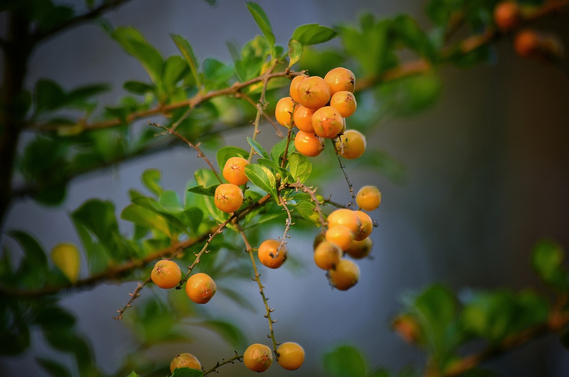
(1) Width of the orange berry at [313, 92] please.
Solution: 0.4 in
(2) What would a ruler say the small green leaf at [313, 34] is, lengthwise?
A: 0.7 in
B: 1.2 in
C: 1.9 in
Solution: A
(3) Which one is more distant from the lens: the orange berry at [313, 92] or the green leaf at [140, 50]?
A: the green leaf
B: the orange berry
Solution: A
